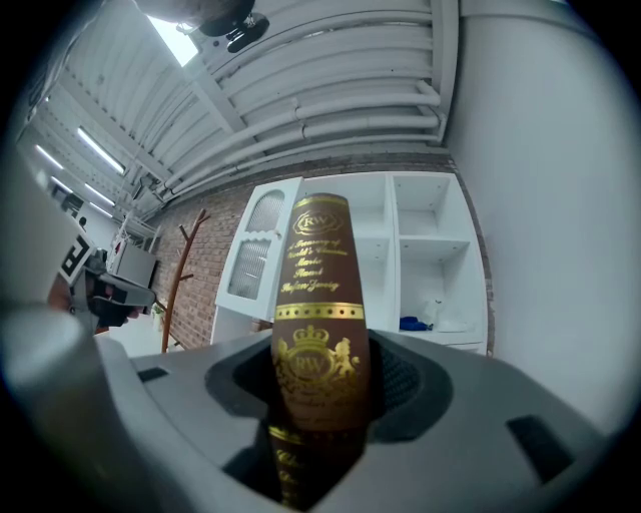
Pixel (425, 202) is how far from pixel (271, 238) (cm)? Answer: Estimated: 75.3 centimeters.
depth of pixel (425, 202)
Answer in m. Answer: That's 0.665 meters.
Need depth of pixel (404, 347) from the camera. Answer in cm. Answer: Estimated at 6.7 centimeters.
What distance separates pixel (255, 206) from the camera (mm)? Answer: Pixel (255, 206) sits about 711 millimeters away.
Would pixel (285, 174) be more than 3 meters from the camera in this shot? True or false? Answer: False
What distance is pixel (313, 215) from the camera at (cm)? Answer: Around 10.3 centimeters.
